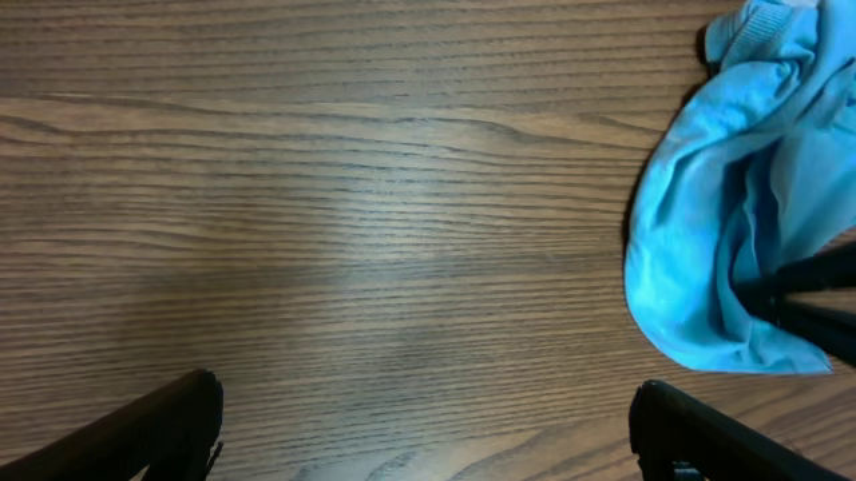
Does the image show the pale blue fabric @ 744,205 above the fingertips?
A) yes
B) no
A

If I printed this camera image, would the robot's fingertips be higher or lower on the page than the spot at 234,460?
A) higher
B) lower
A

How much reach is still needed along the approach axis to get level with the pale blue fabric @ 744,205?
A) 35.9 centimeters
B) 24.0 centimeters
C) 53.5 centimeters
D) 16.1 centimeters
D

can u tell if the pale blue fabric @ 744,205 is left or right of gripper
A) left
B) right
B

